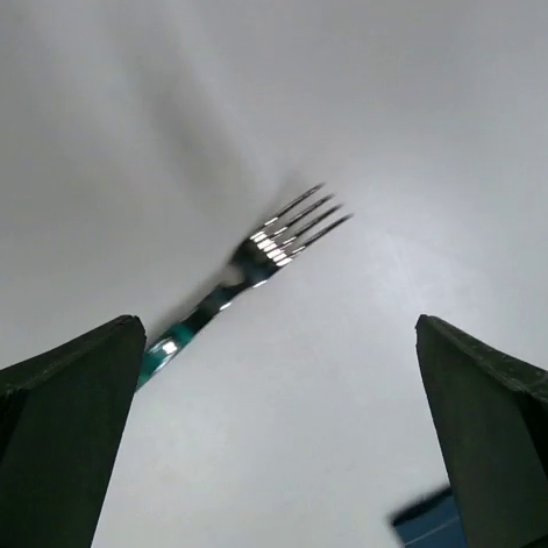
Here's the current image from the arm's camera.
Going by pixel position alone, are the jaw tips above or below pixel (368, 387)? In the photo, the jaw tips are above pixel (368, 387).
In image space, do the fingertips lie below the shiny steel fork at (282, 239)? Yes.
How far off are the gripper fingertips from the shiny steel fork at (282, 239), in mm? The gap is 94 millimeters.
